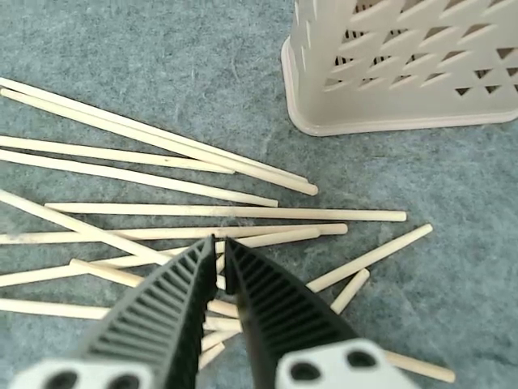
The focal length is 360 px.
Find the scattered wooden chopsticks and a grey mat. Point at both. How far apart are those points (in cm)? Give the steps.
Scattered wooden chopsticks: pixel (227, 212), depth ≈ 20.0 cm
Grey mat: pixel (121, 48), depth ≈ 23.2 cm
Offset across the image ≈ 12.4 cm
Depth offset = 23.2 - 20.0 = 3.2 cm
Total distance = √(offset across the image² + depth offset²) = √(12.4² + 3.2²) = 12.8 cm
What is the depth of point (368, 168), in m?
0.209
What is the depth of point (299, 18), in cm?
18.1
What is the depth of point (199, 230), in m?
0.196
